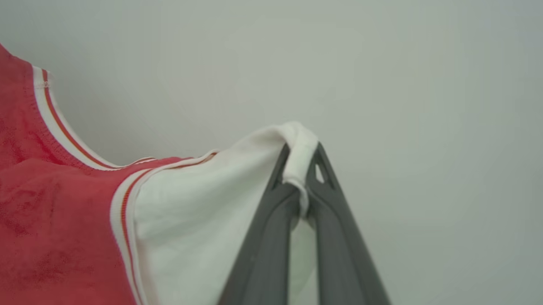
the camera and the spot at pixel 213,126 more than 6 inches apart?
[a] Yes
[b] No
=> a
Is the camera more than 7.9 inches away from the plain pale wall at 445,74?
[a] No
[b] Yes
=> b
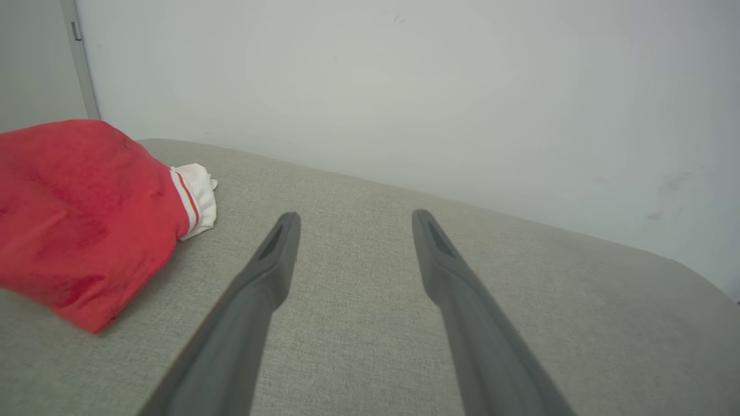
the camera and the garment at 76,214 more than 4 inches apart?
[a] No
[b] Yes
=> b
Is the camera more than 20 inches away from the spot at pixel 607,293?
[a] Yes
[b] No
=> b
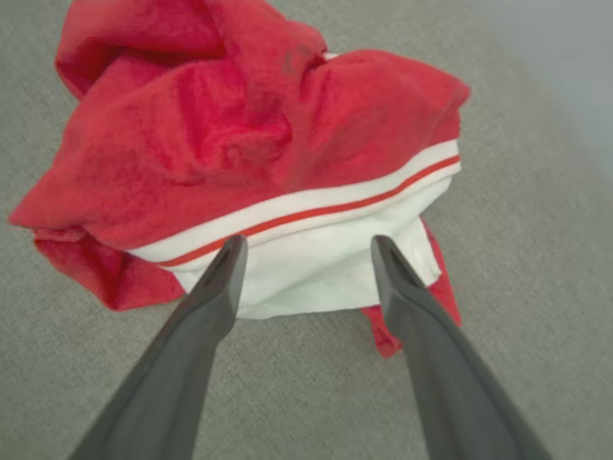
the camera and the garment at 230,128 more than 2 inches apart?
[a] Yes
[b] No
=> a
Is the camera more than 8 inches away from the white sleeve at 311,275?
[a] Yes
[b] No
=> b
